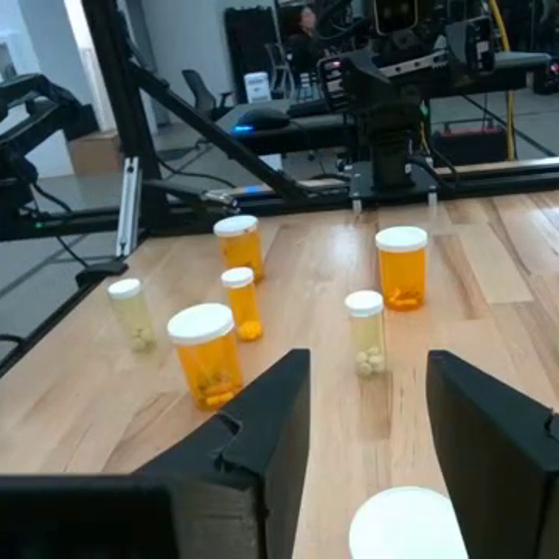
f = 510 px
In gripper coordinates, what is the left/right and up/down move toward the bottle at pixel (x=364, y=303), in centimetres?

right 1.4 cm, down 8.0 cm

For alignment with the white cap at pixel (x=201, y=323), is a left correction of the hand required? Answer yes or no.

yes

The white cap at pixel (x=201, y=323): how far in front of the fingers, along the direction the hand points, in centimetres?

21.5 cm

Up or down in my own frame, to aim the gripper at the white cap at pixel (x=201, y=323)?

down

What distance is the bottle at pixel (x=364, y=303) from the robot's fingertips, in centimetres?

24.2 cm

